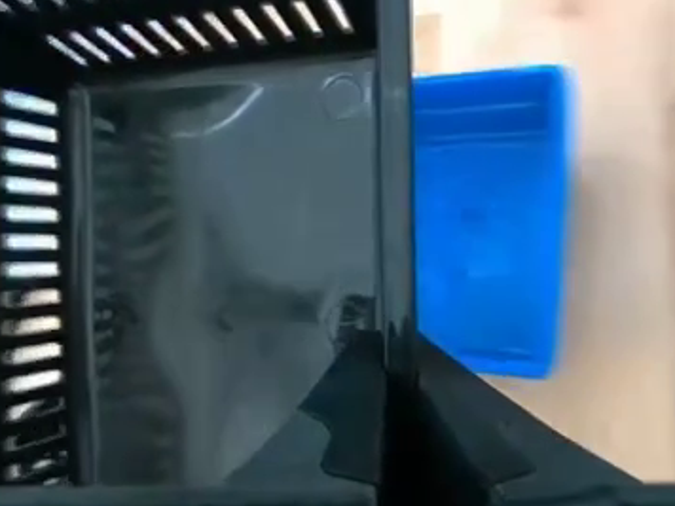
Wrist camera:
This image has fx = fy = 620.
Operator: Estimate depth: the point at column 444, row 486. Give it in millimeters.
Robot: It's 77 mm away.
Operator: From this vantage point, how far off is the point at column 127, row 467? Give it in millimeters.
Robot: 187 mm, roughly.
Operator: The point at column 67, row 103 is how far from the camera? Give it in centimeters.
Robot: I'd estimate 20 cm.
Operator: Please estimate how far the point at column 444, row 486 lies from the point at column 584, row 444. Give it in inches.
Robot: My estimate is 11 in.
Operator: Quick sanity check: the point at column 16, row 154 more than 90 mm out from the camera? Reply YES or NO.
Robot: YES
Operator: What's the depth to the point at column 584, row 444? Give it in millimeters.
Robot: Depth: 311 mm.
